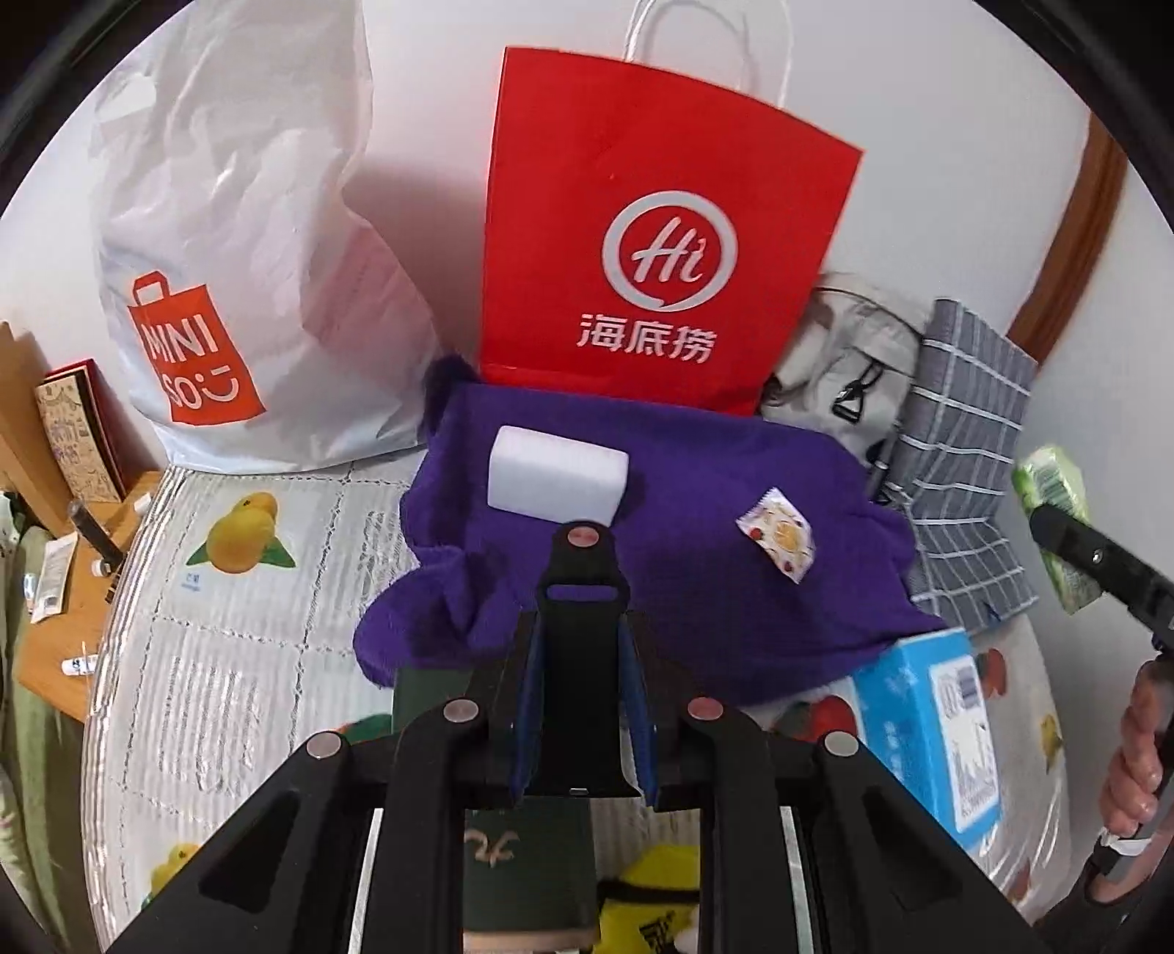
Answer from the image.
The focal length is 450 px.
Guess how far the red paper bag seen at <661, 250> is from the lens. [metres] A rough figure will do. 0.24 m.
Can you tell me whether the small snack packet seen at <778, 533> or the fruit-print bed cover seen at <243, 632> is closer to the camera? The fruit-print bed cover.
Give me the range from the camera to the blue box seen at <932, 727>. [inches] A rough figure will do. 7 in.
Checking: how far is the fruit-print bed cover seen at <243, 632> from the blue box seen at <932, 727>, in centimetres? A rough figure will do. 42 cm.
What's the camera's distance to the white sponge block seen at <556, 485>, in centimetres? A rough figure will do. 27 cm.
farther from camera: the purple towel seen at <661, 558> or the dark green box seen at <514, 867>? The purple towel.
